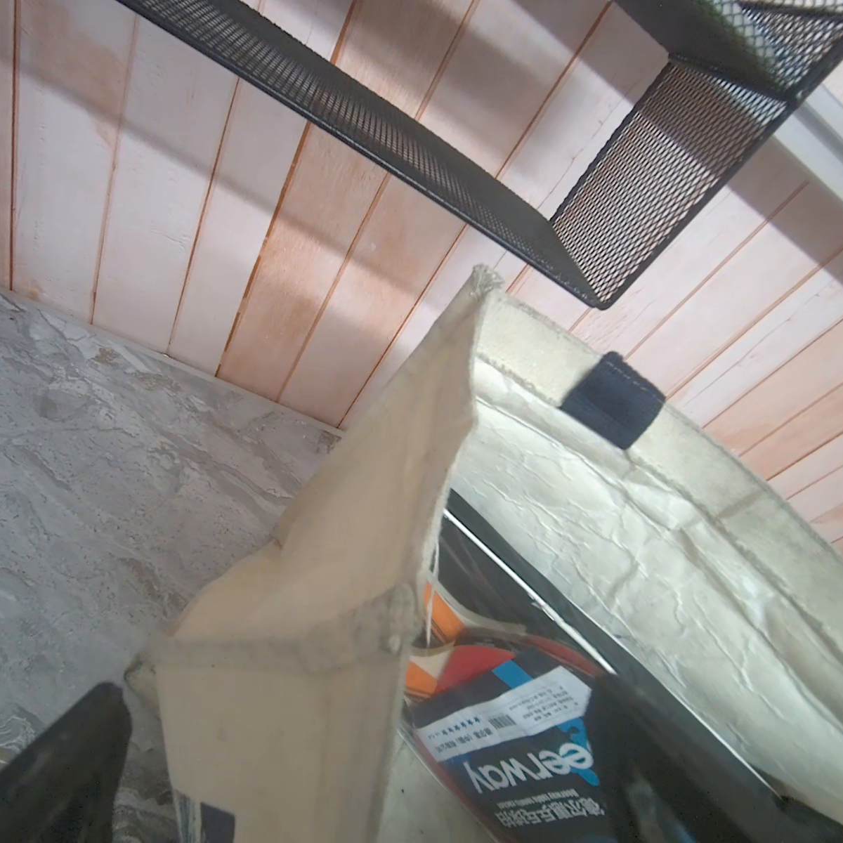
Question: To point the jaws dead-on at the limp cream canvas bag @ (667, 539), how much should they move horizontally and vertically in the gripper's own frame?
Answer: 5.0 inches to the right, 1.5 inches down

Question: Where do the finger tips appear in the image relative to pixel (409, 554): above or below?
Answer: below

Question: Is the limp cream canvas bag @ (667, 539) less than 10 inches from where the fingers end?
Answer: yes

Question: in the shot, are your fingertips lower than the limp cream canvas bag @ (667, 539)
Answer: yes

